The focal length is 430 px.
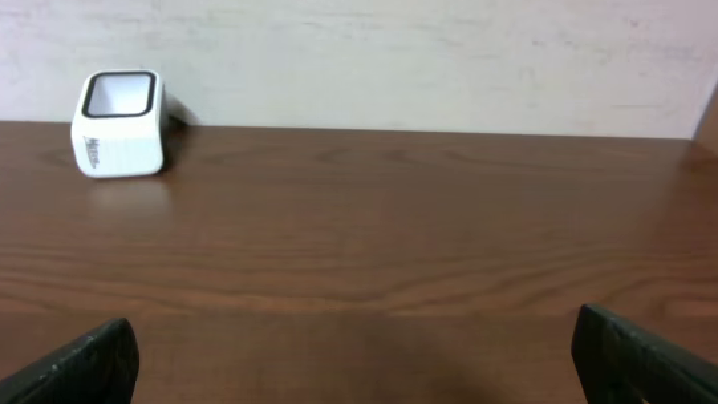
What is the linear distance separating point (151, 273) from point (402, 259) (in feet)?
0.683

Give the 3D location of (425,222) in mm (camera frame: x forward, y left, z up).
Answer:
(425, -65, -20)

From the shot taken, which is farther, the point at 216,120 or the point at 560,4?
the point at 216,120

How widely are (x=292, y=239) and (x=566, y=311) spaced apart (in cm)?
23.1

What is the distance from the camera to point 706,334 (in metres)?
0.321

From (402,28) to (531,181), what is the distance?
0.811 feet

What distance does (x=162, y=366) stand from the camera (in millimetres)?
273

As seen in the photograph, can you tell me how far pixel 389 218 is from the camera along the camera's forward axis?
42.7 cm

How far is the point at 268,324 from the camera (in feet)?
1.004

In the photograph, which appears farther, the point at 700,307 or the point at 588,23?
the point at 588,23

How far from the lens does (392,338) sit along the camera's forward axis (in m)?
0.303

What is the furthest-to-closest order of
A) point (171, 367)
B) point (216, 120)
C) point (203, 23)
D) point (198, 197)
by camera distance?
point (216, 120) > point (203, 23) > point (198, 197) > point (171, 367)

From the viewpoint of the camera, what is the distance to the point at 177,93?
58.0 centimetres

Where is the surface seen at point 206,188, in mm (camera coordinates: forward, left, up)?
(459, 164, 15)

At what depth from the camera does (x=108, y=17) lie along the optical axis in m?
0.525

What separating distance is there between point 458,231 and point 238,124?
1.168ft

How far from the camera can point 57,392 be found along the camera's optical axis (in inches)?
2.71

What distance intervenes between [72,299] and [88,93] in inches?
10.08

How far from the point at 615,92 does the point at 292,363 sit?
1.864 ft

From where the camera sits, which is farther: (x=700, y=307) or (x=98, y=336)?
(x=700, y=307)

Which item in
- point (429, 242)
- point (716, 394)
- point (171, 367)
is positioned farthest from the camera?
point (429, 242)

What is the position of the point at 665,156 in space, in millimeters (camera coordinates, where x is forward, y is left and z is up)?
(586, -413, 62)

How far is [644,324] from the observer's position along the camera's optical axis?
1.065 feet
